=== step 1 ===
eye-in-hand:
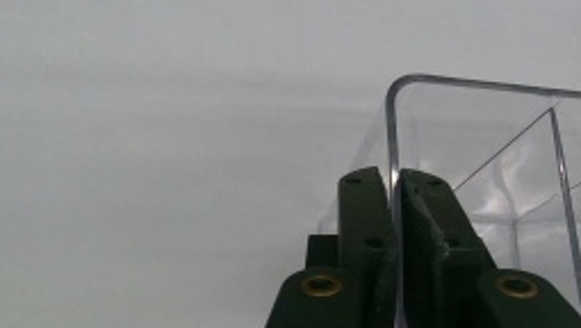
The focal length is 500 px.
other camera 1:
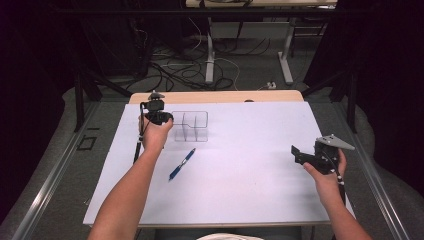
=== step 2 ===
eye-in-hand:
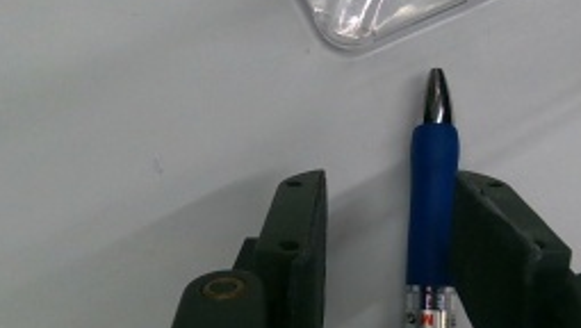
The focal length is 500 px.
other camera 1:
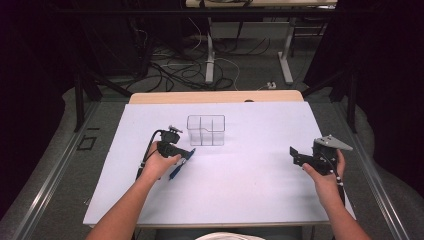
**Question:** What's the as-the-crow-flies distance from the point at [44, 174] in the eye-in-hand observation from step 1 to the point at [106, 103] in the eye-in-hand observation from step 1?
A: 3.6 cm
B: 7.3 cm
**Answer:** A

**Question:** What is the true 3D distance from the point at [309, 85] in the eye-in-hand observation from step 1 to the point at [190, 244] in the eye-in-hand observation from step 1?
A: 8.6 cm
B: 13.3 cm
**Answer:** A

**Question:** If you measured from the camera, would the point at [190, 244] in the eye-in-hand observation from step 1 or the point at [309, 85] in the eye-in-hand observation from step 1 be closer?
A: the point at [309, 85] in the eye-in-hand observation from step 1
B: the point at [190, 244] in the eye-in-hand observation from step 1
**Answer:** B

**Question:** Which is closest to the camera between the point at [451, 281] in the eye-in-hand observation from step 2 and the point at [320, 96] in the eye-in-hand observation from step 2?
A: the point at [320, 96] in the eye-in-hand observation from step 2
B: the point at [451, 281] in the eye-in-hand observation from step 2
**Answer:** B

